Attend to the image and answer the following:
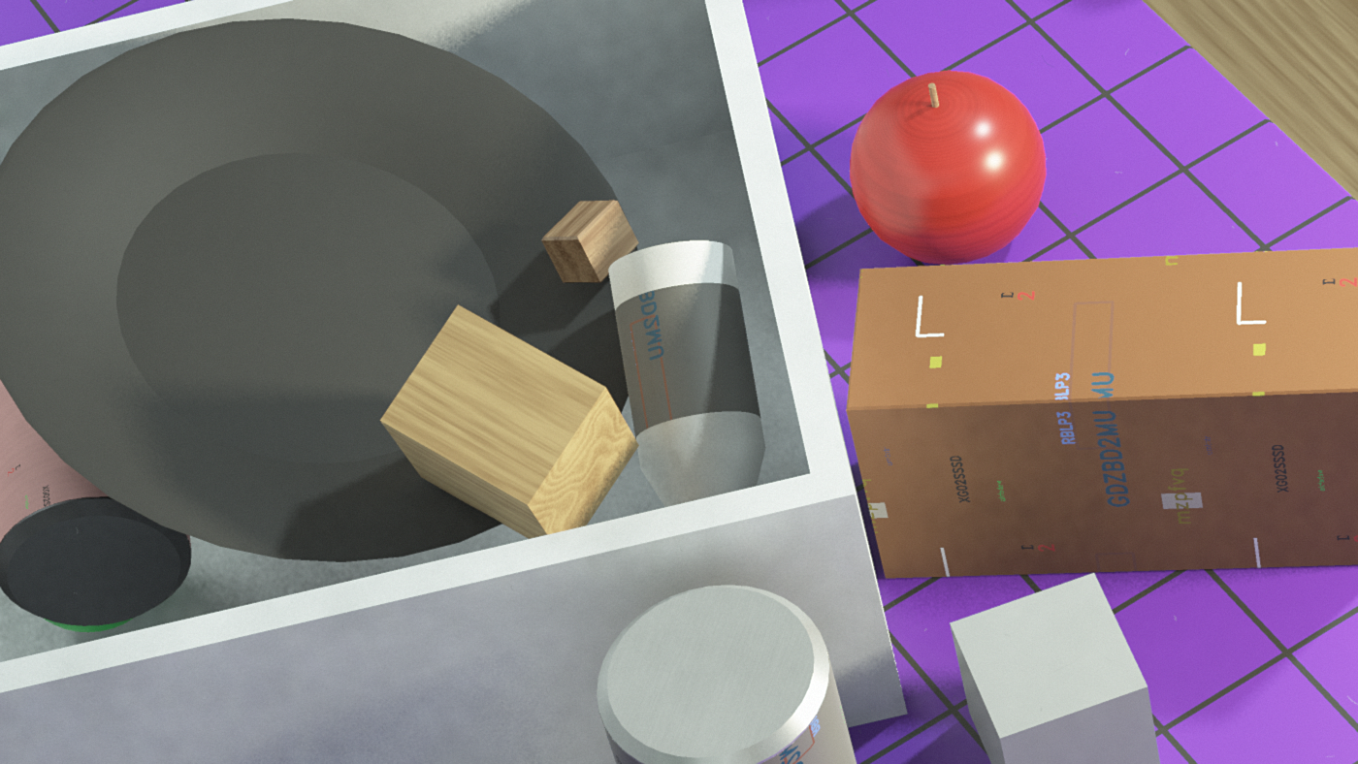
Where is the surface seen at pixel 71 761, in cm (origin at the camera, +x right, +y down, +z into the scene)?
(-19.9, 12.5, 141.9)

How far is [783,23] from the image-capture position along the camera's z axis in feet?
5.55

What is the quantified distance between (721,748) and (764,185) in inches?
8.94

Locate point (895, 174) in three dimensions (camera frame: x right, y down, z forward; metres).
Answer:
(0.078, -0.075, 1.553)

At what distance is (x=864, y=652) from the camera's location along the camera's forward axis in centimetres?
143.8

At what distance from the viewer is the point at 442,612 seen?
1391 millimetres

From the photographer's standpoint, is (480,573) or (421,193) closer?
(480,573)

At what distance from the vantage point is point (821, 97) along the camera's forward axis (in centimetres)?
166.3

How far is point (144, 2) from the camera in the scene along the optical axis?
5.800 feet

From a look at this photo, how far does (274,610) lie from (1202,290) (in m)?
0.33

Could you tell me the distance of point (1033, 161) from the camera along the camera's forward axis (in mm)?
1562

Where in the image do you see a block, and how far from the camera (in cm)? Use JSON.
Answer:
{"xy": [589, 241], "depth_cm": 149.1}

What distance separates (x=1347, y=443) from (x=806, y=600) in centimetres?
18.6

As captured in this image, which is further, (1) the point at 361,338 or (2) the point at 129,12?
(2) the point at 129,12

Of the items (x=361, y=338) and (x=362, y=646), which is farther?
(x=361, y=338)

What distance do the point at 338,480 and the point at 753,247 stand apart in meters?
0.23

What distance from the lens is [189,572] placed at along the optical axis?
1.56 meters

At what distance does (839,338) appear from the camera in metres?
1.58
